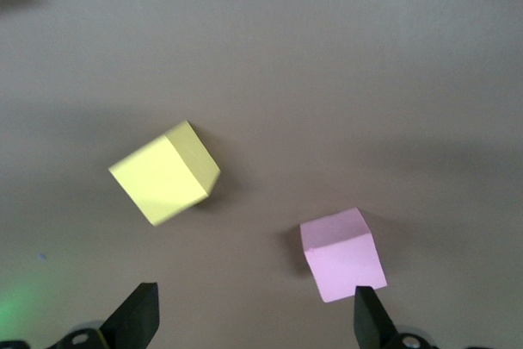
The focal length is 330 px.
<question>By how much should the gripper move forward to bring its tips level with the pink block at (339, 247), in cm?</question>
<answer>Something like 13.9 centimeters.</answer>
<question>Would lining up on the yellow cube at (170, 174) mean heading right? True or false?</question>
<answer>False.</answer>
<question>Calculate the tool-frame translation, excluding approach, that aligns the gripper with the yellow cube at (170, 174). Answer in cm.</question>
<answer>Shift 7.9 centimeters to the left and 5.3 centimeters up.</answer>
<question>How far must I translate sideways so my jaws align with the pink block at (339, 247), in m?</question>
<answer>I'd say 0.066 meters to the right.</answer>
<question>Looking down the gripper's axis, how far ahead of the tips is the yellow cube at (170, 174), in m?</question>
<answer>0.119 meters in the pointing direction.</answer>
